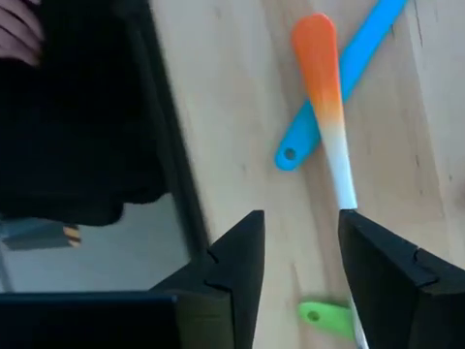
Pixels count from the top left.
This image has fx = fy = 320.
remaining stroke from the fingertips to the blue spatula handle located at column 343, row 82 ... 73 mm.
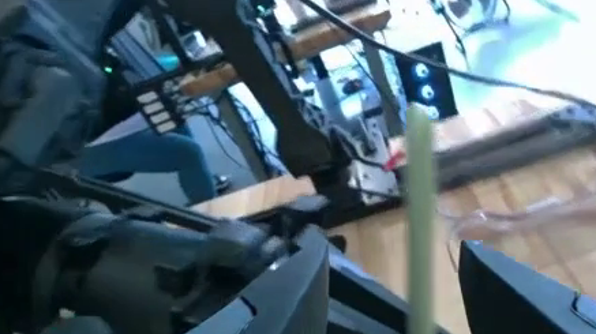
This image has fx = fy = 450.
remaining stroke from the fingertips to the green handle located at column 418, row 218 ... 33 mm.
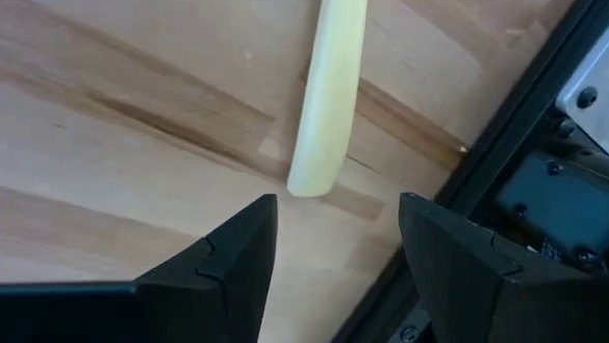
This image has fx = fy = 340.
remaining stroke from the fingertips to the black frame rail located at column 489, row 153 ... 52 mm.
